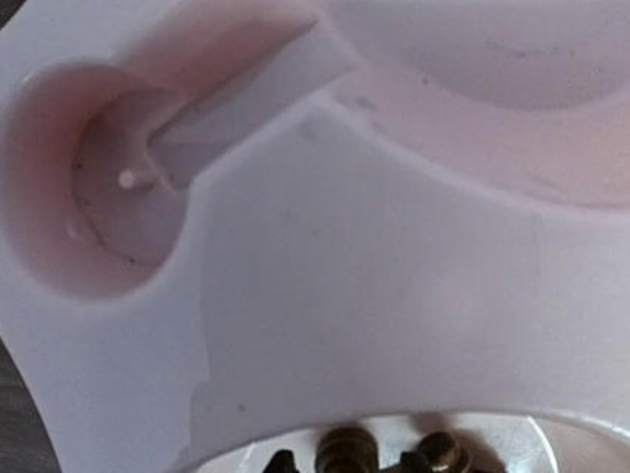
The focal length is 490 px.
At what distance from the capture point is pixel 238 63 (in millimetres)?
81

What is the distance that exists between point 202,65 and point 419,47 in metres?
0.046

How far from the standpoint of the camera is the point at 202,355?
64 mm

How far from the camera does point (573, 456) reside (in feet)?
0.344

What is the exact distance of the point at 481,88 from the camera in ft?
0.310

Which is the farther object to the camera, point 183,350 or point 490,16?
point 490,16

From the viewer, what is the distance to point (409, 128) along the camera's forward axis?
0.059 m

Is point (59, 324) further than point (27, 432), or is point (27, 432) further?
point (27, 432)

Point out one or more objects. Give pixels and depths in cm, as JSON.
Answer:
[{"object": "pink double bowl", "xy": [449, 293], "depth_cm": 6.0}]

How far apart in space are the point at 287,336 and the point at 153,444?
2.8 cm

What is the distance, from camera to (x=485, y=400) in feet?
0.201

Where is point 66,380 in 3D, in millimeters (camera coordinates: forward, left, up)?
(67, 38, -22)

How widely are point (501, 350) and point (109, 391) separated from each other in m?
0.056

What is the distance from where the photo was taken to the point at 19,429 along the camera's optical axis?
0.433 ft

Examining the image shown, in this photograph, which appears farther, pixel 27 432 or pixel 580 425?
pixel 27 432

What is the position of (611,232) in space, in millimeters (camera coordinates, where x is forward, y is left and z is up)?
(56, -38, 0)

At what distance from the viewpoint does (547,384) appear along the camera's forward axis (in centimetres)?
6.0
